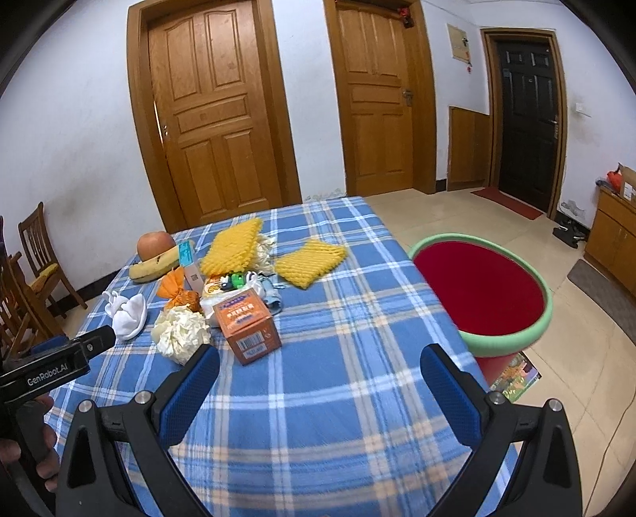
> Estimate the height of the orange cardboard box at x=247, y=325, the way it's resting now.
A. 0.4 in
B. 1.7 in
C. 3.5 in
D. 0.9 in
B
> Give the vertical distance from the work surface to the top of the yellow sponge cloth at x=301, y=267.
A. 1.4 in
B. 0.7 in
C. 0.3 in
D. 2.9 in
B
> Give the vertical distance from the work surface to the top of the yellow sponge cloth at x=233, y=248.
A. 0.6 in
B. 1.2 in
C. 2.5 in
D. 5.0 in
C
